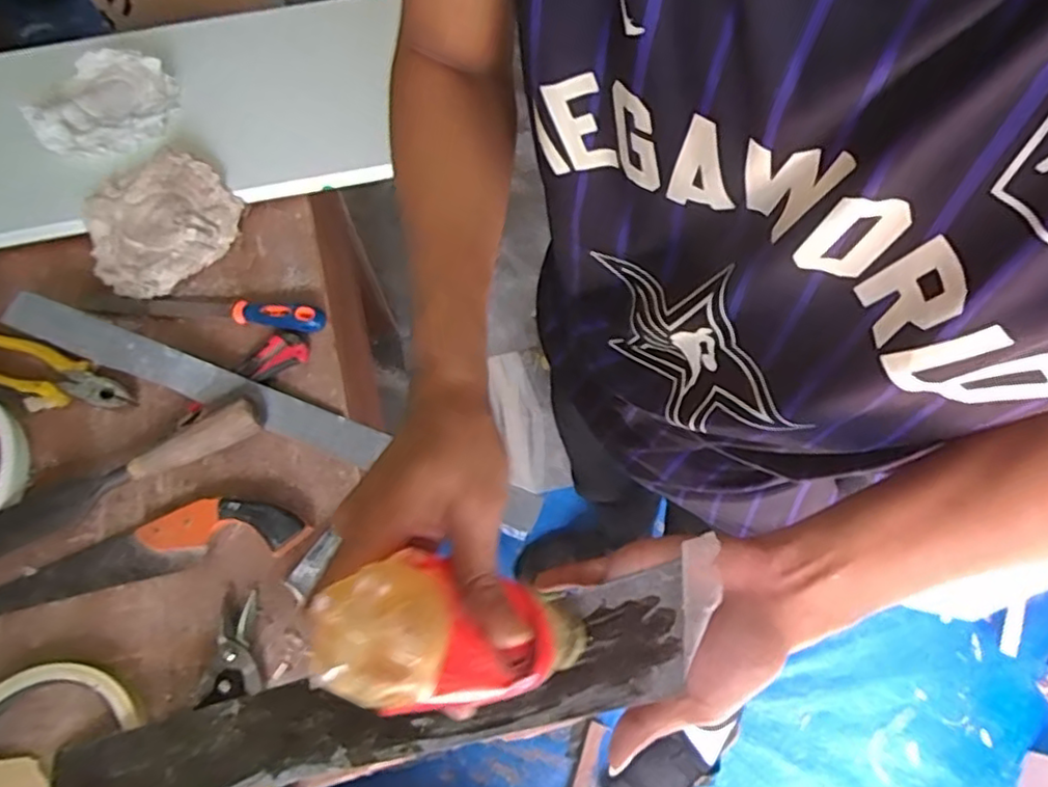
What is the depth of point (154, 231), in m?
0.779
